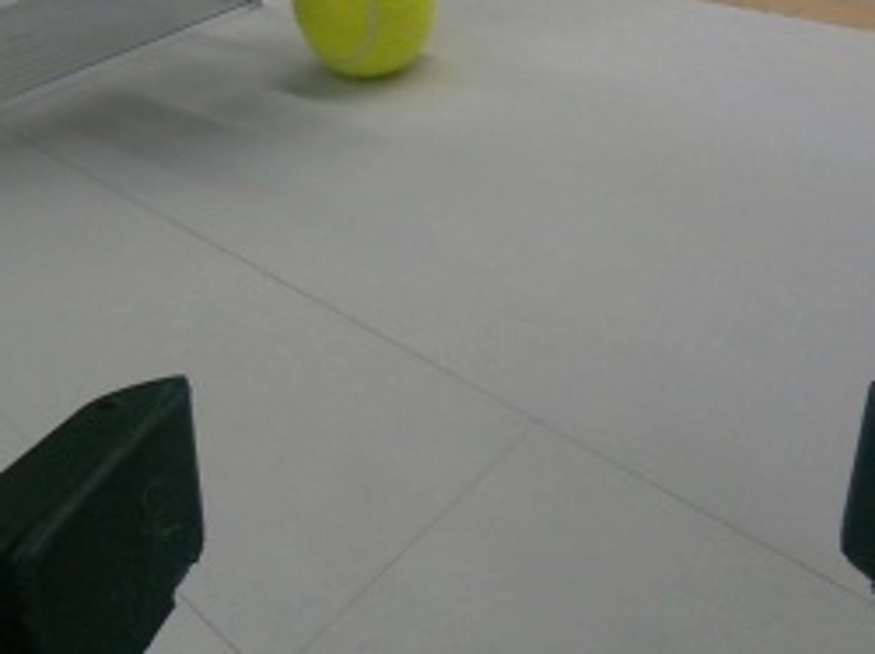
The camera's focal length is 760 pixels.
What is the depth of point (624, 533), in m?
0.18
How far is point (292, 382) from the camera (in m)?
0.23
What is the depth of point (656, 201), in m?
0.28
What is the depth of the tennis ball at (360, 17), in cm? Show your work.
Actual size ≈ 6.1 cm
Edge pixels: (299, 17), (432, 17)
Apparent size = 432 - 299 = 133 px
Depth = focal length * actual size / apparent size = 760 * 6.1 / 133 = 34.9 cm
